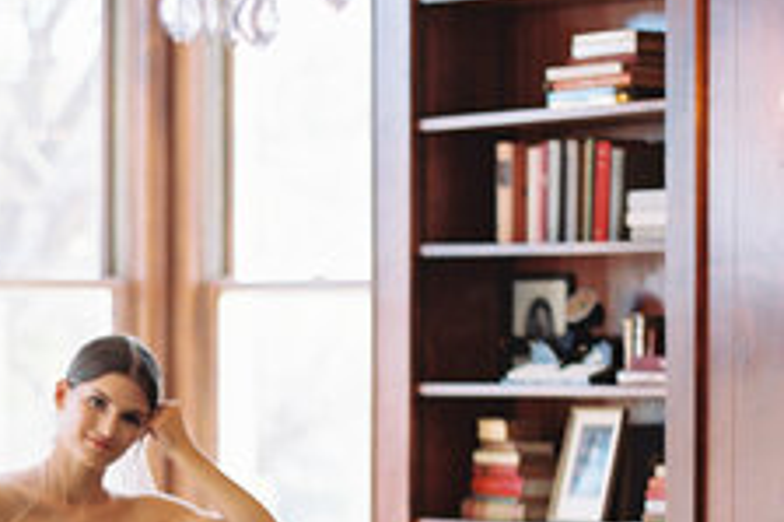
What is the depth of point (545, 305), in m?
5.805
